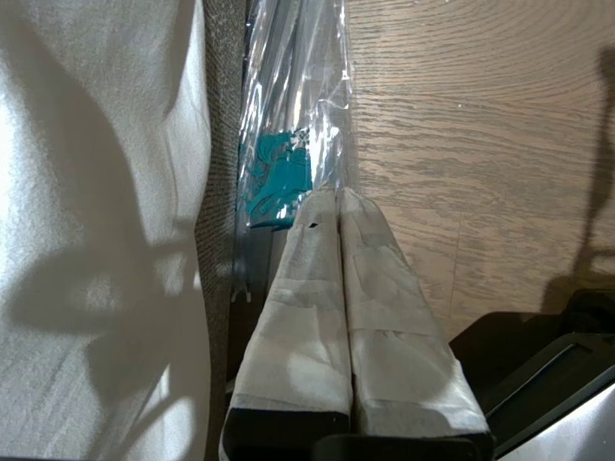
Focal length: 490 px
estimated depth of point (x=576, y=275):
59.1 cm
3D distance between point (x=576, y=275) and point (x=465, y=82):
26.6 cm
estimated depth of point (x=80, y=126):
14.5 cm
